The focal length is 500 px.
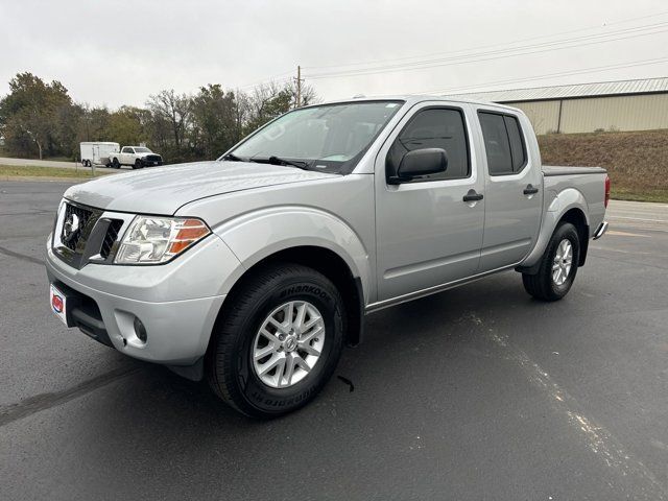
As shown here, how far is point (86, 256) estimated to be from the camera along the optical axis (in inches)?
102

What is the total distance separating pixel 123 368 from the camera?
11.4 ft

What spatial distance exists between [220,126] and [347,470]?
154ft

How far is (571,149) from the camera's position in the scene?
117 ft

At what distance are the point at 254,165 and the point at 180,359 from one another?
4.77 ft

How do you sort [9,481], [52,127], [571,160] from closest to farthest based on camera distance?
[9,481] → [571,160] → [52,127]

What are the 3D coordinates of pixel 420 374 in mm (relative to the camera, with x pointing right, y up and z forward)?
(604, -867, 3512)

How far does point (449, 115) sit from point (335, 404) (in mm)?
2293

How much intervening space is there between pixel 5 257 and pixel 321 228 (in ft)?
18.8

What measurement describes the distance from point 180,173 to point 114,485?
1.73 m

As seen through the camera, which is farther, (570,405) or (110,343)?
(570,405)

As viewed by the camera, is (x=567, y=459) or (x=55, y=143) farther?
(x=55, y=143)

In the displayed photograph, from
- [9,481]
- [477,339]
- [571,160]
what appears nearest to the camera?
[9,481]

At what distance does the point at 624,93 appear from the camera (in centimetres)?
4472

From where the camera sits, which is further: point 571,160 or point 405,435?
point 571,160

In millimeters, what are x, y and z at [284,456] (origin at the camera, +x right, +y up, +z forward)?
(-252, -1047, 2545)

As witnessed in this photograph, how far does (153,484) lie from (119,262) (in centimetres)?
105

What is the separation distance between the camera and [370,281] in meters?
3.21

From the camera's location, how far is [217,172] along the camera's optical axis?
3.07 meters

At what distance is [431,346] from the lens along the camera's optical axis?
403 centimetres

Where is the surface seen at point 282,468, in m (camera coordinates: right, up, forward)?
(-0.25, -1.07, 2.45)

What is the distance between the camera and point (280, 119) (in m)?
4.31

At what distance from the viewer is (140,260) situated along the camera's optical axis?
94.9 inches
